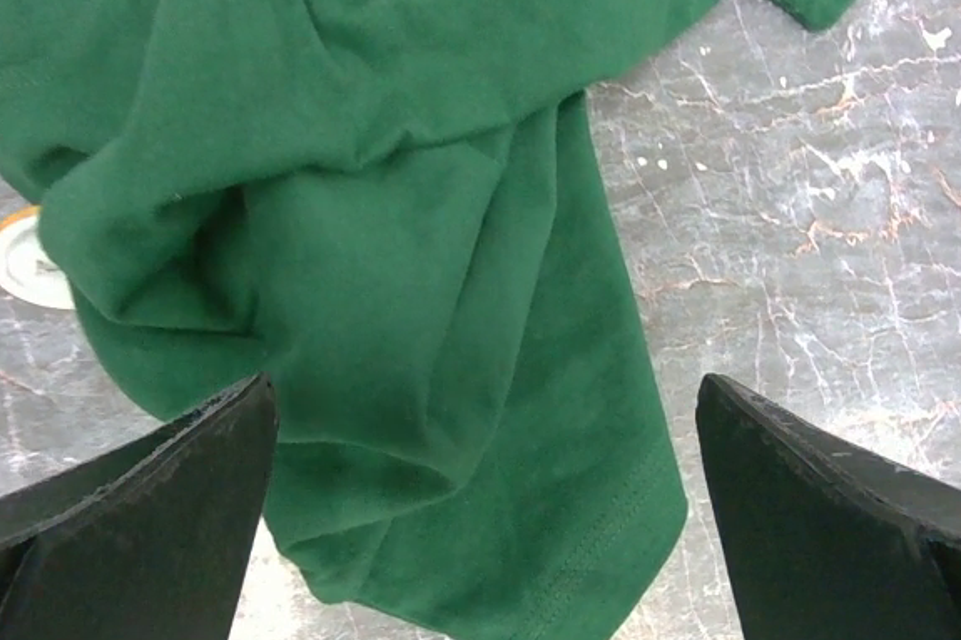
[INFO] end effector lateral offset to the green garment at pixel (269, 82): Left 2.0 inches
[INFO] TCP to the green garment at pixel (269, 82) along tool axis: 2.6 inches
